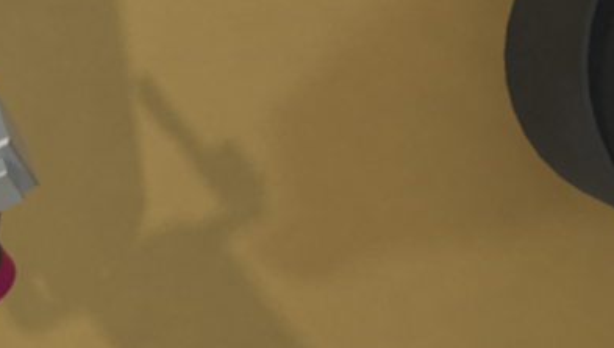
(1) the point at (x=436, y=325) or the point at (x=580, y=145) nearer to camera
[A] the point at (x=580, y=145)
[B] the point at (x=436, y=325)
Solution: [A] the point at (x=580, y=145)
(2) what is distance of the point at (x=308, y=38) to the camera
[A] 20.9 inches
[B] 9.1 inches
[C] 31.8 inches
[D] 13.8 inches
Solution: [A] 20.9 inches
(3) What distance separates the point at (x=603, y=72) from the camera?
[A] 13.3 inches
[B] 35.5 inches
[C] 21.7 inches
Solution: [C] 21.7 inches
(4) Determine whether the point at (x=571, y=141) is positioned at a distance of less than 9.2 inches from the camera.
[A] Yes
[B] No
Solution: [B] No
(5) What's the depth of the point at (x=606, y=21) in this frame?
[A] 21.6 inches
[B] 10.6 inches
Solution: [A] 21.6 inches
